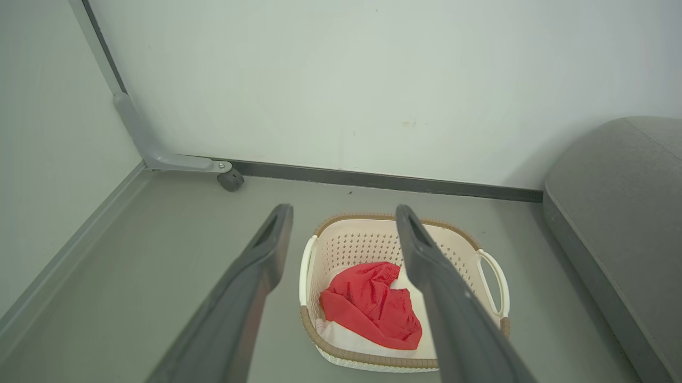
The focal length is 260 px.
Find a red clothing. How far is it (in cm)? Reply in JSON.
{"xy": [368, 307], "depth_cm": 42.4}
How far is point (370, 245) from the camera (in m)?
0.513
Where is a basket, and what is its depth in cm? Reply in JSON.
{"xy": [354, 240], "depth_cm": 49.9}
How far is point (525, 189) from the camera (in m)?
0.723
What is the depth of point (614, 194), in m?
0.468
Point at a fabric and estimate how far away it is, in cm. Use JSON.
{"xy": [611, 204], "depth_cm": 46.9}
